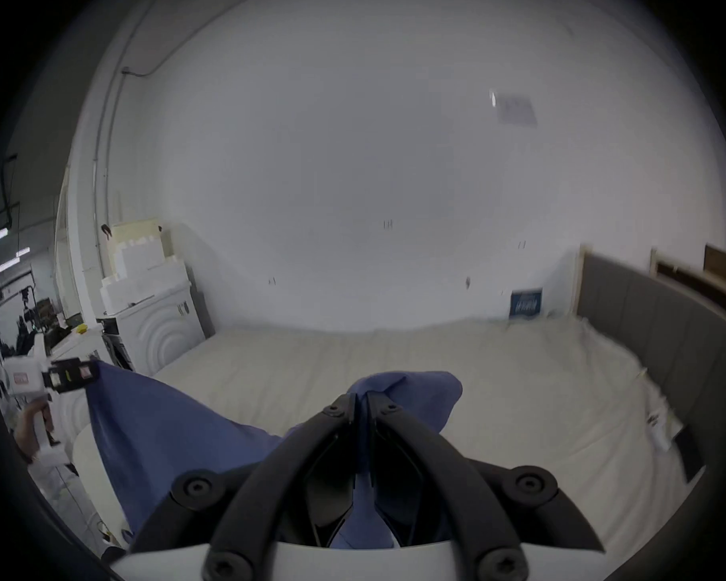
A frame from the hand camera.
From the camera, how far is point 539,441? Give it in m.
It's roughly 0.333 m from the lens.
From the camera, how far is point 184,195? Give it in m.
It's roughly 1.142 m from the lens.
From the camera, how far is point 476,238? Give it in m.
It's roughly 0.909 m from the lens.
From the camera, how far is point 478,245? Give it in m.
It's roughly 0.917 m from the lens.
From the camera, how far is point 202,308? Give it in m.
It's roughly 1.354 m from the lens.
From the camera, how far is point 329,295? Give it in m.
It's roughly 1.122 m from the lens.
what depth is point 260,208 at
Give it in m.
Around 1.066 m.
